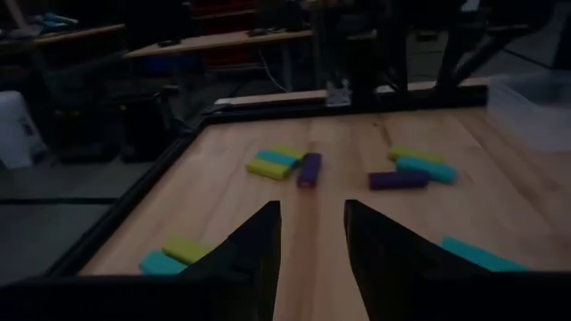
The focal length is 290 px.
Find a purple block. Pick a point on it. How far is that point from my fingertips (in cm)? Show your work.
Where the fingertips would meet: pixel (314, 213), depth ≈ 11.0 cm
Purple block: pixel (395, 179), depth ≈ 38.8 cm
Ahead = object depth − fingertip depth = 38.8 − 11.0 = 27.8 cm
Right of the fingertips ≈ 13.5 cm
Down from the fingertips ≈ 0.3 cm
Straight-line distance = √(ahead² + right² + down²) = √(27.8² + 13.5² + 0.3²) = 30.9 cm
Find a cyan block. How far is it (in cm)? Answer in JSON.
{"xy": [157, 264], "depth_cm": 31.1}
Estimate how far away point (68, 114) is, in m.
2.411
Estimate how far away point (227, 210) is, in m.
0.397
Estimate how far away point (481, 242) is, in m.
0.298
